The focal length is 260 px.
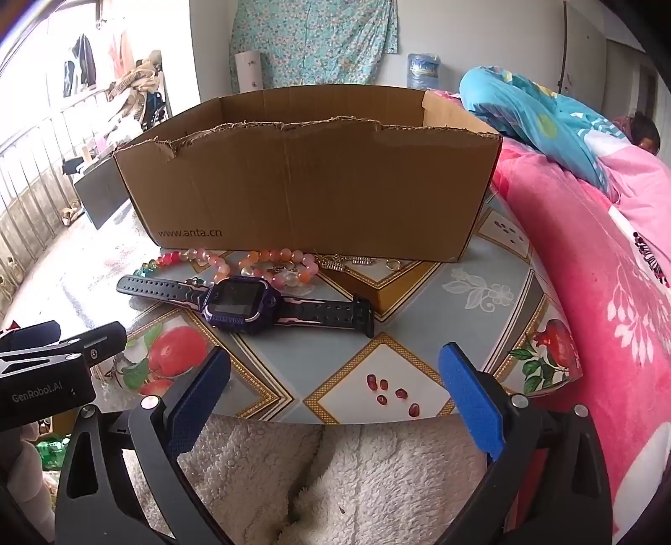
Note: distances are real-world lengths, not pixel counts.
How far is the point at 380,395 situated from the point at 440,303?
82mm

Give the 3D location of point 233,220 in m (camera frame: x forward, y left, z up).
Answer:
(0.190, 0.078, 0.045)

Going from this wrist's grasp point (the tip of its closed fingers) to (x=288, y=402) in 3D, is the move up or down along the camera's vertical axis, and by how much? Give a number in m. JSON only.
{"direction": "down", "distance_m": 0.034}

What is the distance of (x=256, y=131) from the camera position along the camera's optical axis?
0.132 metres

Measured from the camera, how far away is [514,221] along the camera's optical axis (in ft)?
0.795

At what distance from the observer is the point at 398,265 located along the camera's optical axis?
0.203 metres

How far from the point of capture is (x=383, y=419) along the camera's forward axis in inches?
4.91

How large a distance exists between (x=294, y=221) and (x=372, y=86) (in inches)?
9.73

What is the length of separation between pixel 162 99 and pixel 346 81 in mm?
1545

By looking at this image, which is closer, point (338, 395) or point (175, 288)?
point (338, 395)

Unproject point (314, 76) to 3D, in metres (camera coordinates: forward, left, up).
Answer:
(1.627, 0.148, 1.633)

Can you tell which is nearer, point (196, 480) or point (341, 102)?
point (196, 480)

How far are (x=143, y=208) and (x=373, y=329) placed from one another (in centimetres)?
22.3

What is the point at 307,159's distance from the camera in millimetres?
146

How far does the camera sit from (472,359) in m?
0.144

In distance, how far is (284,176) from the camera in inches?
6.19

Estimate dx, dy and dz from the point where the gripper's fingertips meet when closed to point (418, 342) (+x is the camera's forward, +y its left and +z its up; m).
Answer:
(0.027, -0.054, -0.005)

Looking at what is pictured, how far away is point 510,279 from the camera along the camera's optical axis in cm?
17.9

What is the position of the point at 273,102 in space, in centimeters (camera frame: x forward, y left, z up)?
(29.7, 8.3, 24.7)

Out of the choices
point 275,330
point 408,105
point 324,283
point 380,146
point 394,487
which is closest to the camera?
point 394,487

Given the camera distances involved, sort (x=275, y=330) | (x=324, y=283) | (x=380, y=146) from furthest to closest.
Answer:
1. (x=324, y=283)
2. (x=275, y=330)
3. (x=380, y=146)

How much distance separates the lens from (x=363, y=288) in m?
0.188

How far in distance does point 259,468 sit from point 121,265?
9.56 inches

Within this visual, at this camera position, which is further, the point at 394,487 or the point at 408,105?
the point at 408,105

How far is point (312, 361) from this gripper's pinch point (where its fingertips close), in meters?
0.028

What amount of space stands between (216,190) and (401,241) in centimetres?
14.4

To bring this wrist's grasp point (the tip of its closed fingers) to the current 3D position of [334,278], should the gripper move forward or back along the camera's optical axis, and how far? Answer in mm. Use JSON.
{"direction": "forward", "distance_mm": 66}
